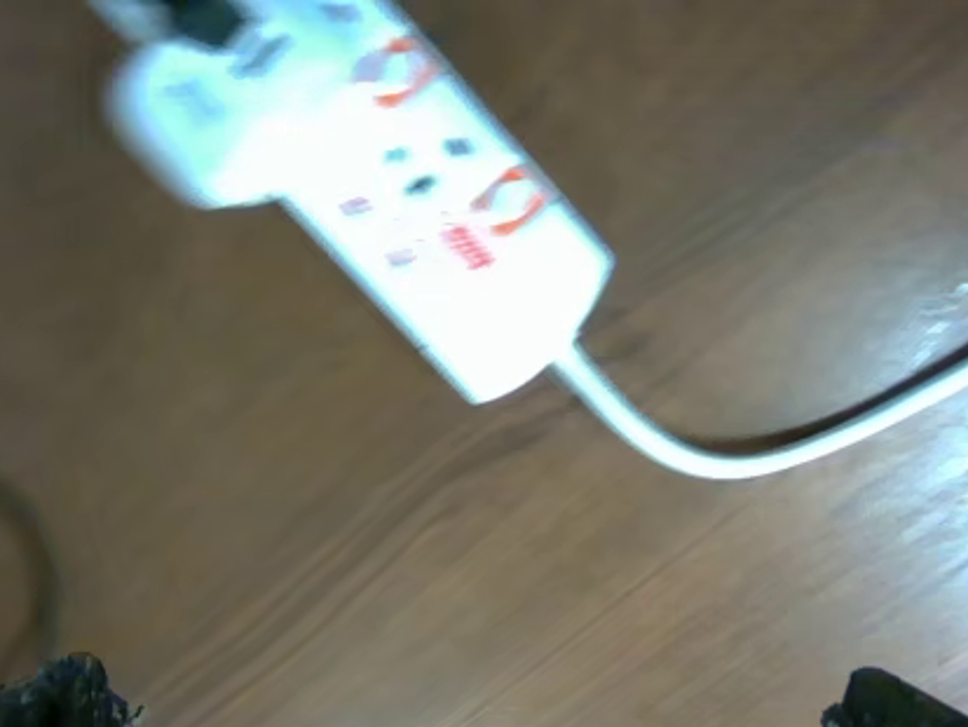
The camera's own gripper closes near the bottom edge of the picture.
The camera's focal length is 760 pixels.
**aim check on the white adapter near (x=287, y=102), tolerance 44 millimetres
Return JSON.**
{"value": false}

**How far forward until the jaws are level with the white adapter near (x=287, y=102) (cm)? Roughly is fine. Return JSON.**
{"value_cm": 16}

